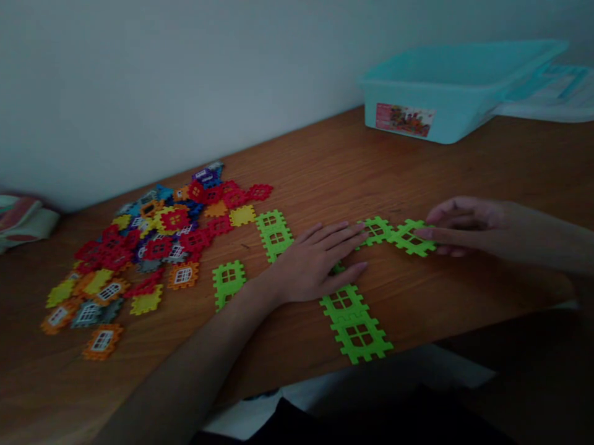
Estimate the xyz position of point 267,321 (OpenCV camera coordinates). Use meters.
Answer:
(-0.038, 0.165, 0.248)

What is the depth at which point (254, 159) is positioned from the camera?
48.9cm

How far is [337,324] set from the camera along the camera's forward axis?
0.757 feet

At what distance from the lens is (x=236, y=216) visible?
37.2 centimetres

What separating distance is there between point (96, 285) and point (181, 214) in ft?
0.720

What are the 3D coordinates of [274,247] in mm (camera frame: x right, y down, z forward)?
(-38, 52, 312)

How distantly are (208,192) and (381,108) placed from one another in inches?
16.65

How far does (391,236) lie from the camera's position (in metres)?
0.257

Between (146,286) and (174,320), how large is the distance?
0.098 m

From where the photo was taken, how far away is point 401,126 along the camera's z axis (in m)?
0.374

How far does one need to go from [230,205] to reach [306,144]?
0.279 m

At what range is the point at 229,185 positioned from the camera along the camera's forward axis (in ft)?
1.414

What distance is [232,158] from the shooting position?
0.525m

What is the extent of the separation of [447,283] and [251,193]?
36.6cm

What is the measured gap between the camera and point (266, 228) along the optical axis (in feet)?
1.104

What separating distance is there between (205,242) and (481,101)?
517mm

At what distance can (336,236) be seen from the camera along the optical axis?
10.58 inches

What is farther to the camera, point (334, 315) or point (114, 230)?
point (114, 230)

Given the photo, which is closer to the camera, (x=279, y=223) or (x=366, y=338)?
(x=366, y=338)

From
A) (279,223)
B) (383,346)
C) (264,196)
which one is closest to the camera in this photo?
(383,346)

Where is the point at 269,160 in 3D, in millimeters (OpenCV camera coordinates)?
(-69, -204, 468)

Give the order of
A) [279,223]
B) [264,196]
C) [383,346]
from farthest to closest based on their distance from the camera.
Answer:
[264,196] → [279,223] → [383,346]

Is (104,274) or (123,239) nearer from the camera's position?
(104,274)
